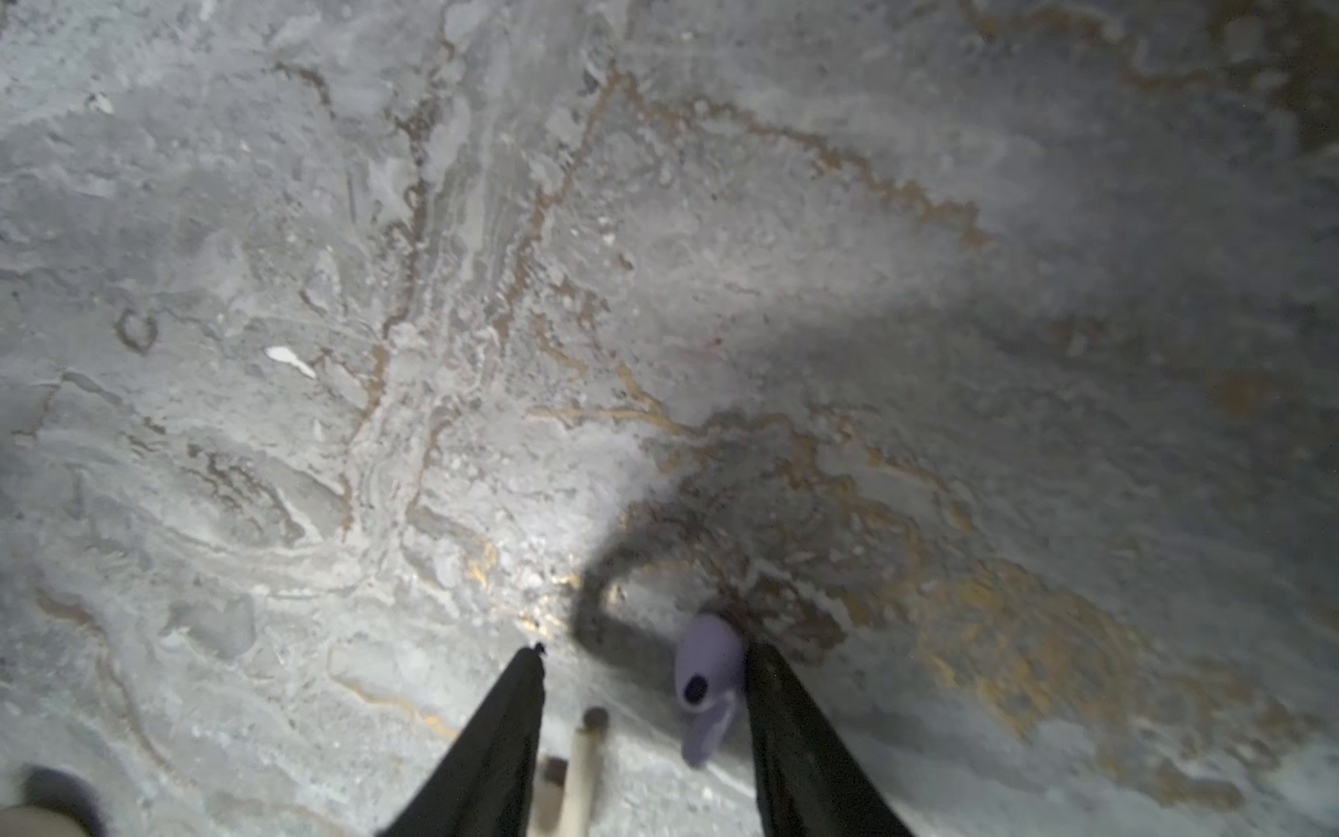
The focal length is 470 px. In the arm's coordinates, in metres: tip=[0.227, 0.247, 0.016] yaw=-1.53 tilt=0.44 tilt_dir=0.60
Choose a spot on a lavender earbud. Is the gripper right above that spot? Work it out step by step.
Lavender earbud: at (708, 658)
Spot straight below the gripper: (649, 648)
Error right in the image ≈ 0.013 m
Error up in the image ≈ 0.003 m
Image right, in the arm's axes = (cos(yaw), sin(yaw)) = (cos(-1.53), sin(-1.53)) = (0.041, -0.999)
Image up, in the arm's axes = (-sin(yaw), cos(yaw)) = (0.999, 0.041)
Move = error right × image right + error up × image up = 0.013 × (0.041, -0.999) + 0.003 × (0.999, 0.041) = (0.004, -0.013) m
New position = tip + move = (0.227, 0.247) + (0.004, -0.013) = (0.231, 0.234) m
Length of the move = √(0.004² + (-0.013)²) = 0.014 m
Lined up (within 0.02 m)? 0.014 < 0.02, so yes
